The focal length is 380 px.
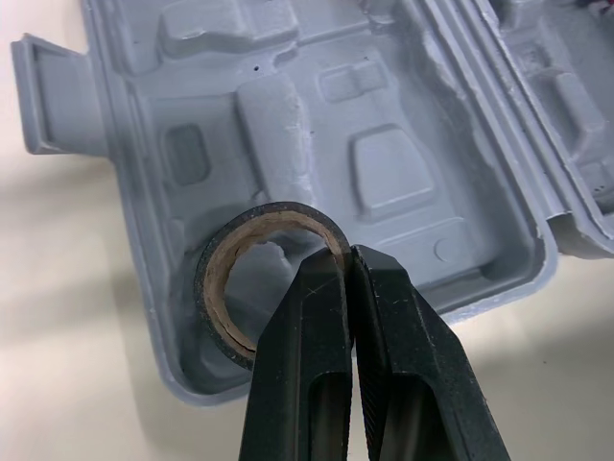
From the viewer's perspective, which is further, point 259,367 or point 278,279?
point 278,279

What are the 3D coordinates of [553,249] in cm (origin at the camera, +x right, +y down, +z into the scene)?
(7.3, 0.6, 11.1)

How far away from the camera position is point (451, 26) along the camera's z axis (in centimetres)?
13.6

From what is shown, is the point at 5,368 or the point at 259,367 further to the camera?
the point at 5,368

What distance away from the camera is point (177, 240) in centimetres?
12.1

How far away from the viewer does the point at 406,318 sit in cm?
6.7

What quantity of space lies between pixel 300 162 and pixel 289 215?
36 mm

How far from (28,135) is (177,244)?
52mm

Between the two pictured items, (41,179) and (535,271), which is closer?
(535,271)

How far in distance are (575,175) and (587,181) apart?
0.82 inches

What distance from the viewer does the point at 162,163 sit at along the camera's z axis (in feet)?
0.421

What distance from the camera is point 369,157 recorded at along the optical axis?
0.132 meters

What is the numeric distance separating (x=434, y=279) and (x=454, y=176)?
0.037m

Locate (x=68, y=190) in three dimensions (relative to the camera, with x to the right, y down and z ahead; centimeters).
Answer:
(-8.6, -1.4, 13.3)

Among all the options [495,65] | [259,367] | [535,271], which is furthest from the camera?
[495,65]

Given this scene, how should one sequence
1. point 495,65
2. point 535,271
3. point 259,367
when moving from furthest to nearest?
point 495,65, point 535,271, point 259,367

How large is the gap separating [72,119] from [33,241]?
4.6cm

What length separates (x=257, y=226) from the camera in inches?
3.87

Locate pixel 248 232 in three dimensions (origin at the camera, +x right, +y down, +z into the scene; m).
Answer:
(-0.016, 0.001, 0.099)

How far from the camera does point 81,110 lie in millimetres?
116

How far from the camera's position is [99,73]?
12.4 centimetres

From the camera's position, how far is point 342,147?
0.133 meters

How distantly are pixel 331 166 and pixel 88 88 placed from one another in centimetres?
8.3
